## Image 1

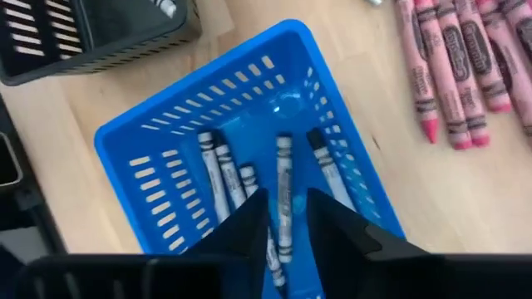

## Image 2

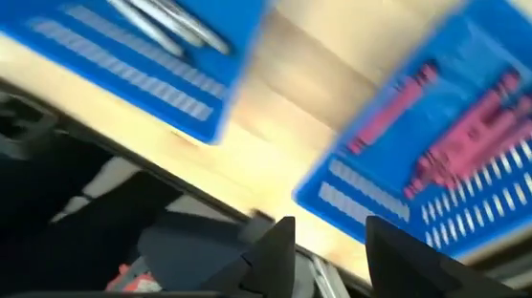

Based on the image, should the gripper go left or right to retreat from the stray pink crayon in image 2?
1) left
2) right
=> 1
